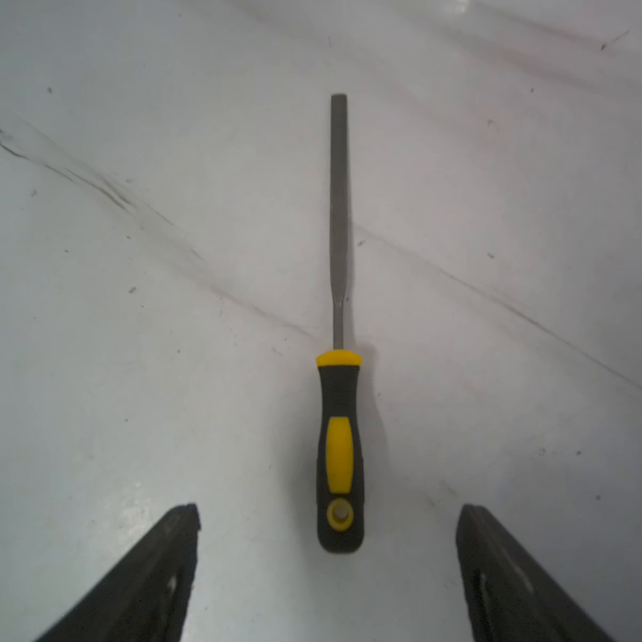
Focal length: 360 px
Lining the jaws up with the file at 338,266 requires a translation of 0 centimeters to the right and 4 centimeters up.
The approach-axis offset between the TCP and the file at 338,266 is 8 centimeters.
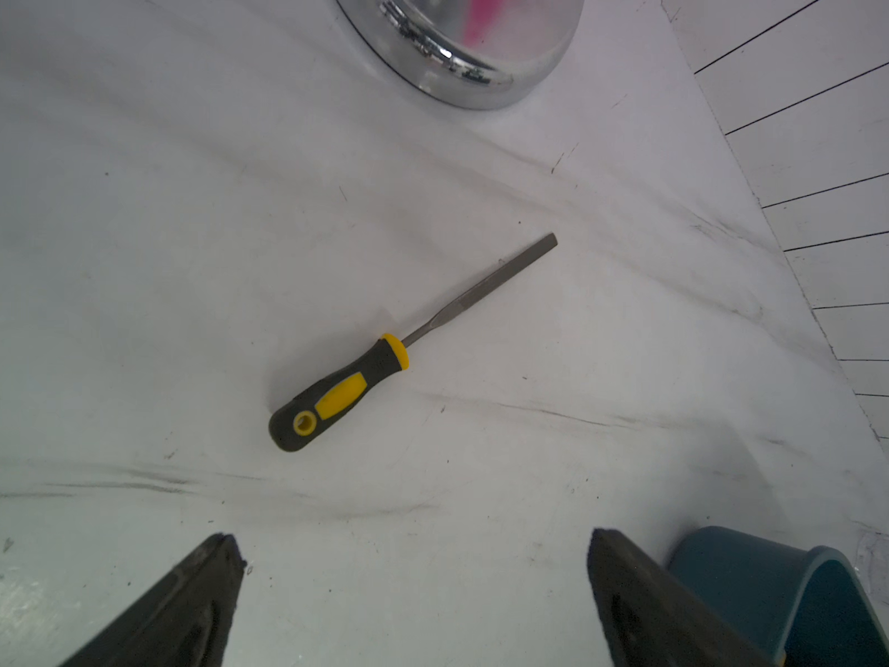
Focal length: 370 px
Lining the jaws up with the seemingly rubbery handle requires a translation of 2 centimeters to the left and 0 centimeters up.
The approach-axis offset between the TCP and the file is 8 centimeters.
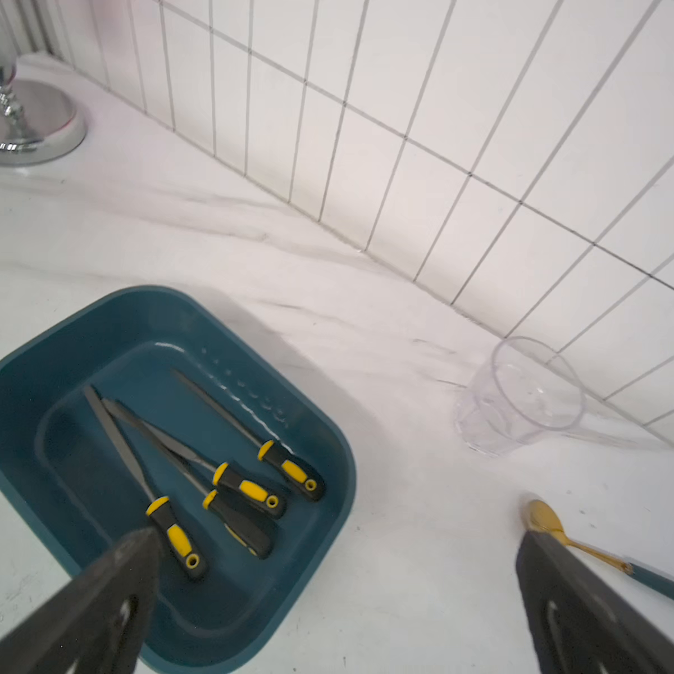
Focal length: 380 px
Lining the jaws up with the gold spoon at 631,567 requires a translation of 26 centimeters to the right and 23 centimeters down.
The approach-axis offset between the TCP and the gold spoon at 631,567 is 15 centimeters.
